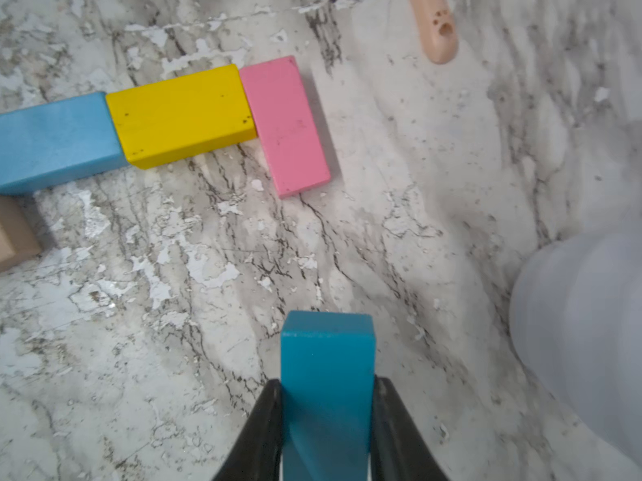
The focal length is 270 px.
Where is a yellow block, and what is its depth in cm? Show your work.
Position in the image: (182, 117)
Endpoints: (117, 134), (246, 98)
Span in pixels = √((246 - 117)² + (134 - 98)²) = 134 px
Physical span ≈ 6.0 cm
Distance from the camera = focal length · physical span / span in pixels = 270 · 6.0 / 134 = 12.1 cm
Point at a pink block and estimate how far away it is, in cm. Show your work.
Position in the image: (274, 90)
Endpoints: (258, 134), (312, 118)
Span in pixels = √((312 - 258)² + (134 - 118)²) = 56 px
Physical span ≈ 2.8 cm
Distance from the camera = focal length · physical span / span in pixels = 270 · 2.8 / 56 = 13.5 cm
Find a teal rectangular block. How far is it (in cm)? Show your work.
Position in the image: (328, 342)
Endpoints: (284, 398), (371, 398)
Span in pixels = 371 - 284 = 87 px
Physical span ≈ 2.7 cm
Distance from the camera = focal length · physical span / span in pixels = 270 · 2.7 / 87 = 8.4 cm
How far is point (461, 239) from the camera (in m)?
0.170
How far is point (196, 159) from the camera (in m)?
0.142
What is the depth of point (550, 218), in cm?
18.0
